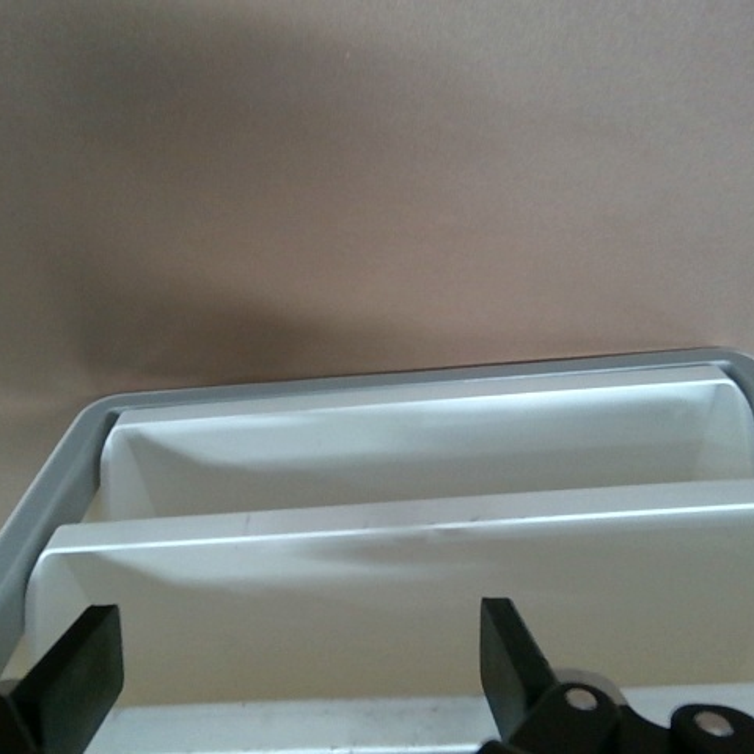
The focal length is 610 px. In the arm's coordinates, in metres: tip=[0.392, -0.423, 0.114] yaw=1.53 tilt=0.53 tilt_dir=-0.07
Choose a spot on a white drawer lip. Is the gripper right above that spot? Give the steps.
White drawer lip: pixel (432, 528)
Where the gripper would land: (304, 613)
Offset right in the picture ≈ 0.038 m
Offset up in the picture ≈ -0.004 m
Picture right, in the arm's axes = (cos(yaw), sin(yaw)) = (cos(1.53), sin(1.53)) = (0.041, 0.999)
Picture up, in the arm's axes = (-sin(yaw), cos(yaw)) = (-0.999, 0.041)
Move = offset right * picture right + offset up * picture up = 0.038 * (0.041, 0.999) + (-0.004) * (-0.999, 0.041) = (0.006, 0.038) m
New position = tip + move = (0.392, -0.423) + (0.006, 0.038) = (0.398, -0.385) m
Length of the move = sqrt(0.006^2 + 0.038^2) = 0.038 m
Lined up (within 0.02 m)? 0.038 >= 0.02, so no
